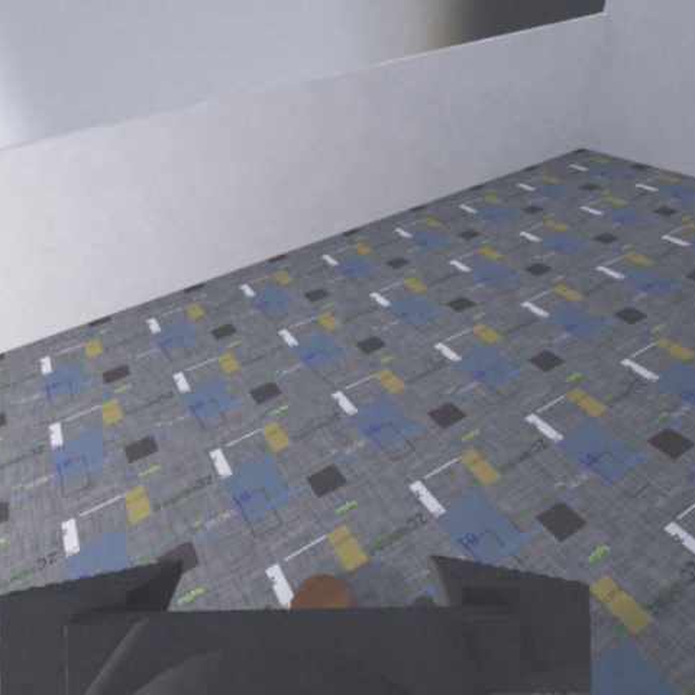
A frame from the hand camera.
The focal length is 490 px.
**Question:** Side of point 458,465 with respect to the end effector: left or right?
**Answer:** right

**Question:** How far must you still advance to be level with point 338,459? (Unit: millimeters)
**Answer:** roughly 424 millimeters

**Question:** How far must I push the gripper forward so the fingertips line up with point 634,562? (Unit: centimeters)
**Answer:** roughly 29.3 centimeters

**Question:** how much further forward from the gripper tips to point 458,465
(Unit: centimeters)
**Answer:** roughly 39.9 centimeters

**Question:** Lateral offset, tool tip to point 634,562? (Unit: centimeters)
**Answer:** right 29.9 centimeters

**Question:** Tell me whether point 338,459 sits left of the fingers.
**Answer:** no

